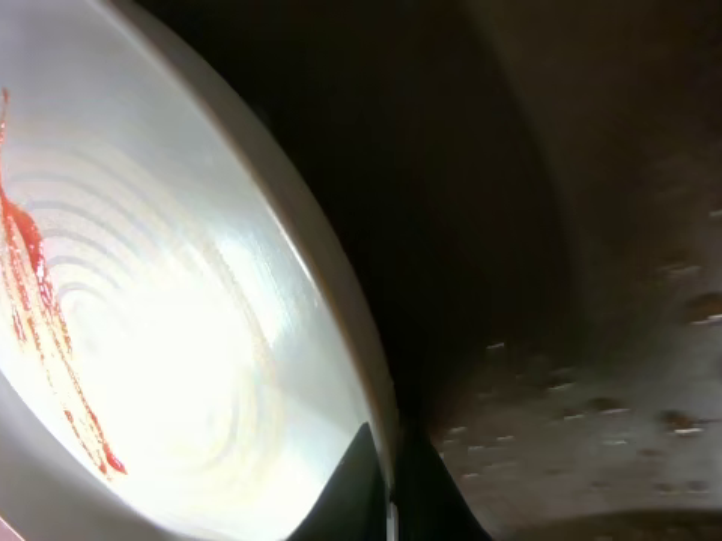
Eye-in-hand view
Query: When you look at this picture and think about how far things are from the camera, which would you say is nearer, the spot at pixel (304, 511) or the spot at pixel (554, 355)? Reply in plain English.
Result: I'd say the spot at pixel (554, 355).
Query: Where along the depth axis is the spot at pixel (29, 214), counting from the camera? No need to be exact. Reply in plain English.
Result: 13 centimeters or so.
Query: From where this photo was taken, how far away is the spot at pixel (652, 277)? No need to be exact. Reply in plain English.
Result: The spot at pixel (652, 277) sits about 7 centimeters away.
